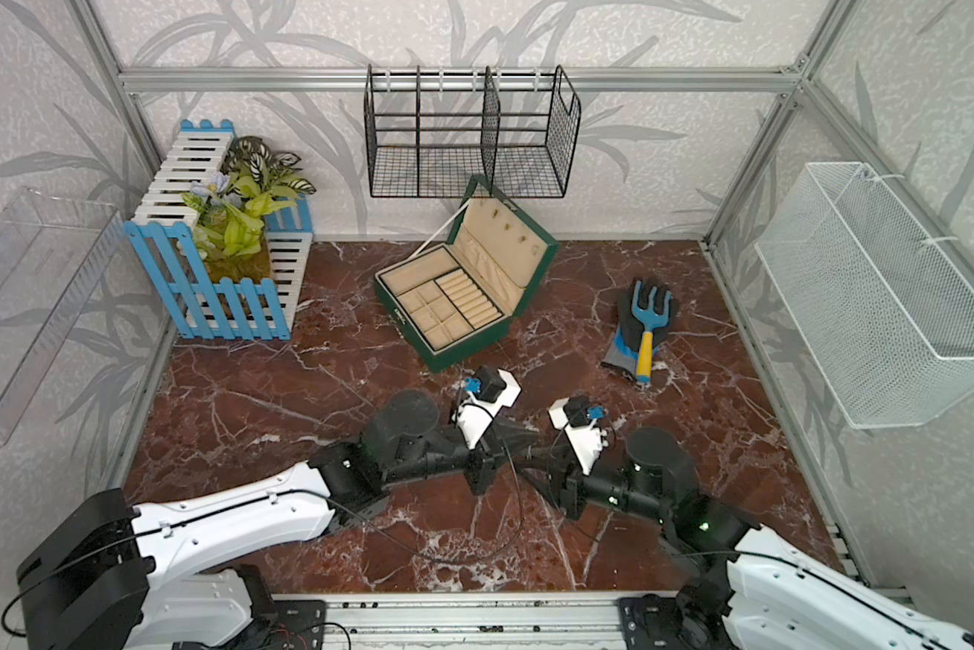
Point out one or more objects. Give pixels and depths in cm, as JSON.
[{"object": "green jewelry box beige lining", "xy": [449, 300], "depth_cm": 105.2}, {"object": "grey black garden glove", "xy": [621, 358], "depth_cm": 103.0}, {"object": "blue white picket fence planter", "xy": [162, 232], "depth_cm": 86.4}, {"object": "artificial green plant", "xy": [229, 209], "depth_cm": 89.9}, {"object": "blue yellow garden fork", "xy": [650, 317], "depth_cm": 107.4}]
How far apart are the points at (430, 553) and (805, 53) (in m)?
1.029
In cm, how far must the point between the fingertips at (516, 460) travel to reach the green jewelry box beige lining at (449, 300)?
36.6
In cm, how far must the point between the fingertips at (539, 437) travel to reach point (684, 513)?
18.1
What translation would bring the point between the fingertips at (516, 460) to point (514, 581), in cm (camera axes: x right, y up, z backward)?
0.2, -18.3, -2.4
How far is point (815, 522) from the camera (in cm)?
85.1
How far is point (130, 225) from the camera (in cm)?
86.5
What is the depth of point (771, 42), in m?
0.937
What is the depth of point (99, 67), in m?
0.914
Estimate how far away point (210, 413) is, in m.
0.962
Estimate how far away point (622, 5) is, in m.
0.893
